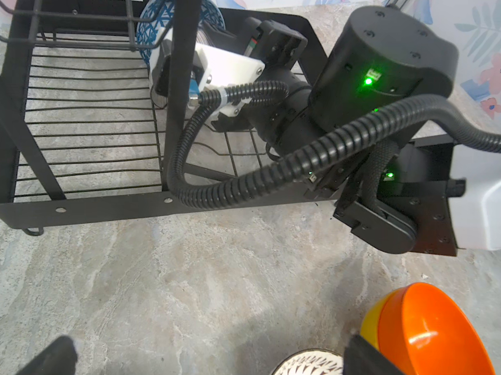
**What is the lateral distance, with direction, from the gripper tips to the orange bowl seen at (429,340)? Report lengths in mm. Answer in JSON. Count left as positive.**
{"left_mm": -222}

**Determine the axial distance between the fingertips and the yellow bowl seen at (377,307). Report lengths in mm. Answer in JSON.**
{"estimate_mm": 130}

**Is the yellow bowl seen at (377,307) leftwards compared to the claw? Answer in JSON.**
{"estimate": false}

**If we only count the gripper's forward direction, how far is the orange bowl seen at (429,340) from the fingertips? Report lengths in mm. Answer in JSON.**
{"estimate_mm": 121}

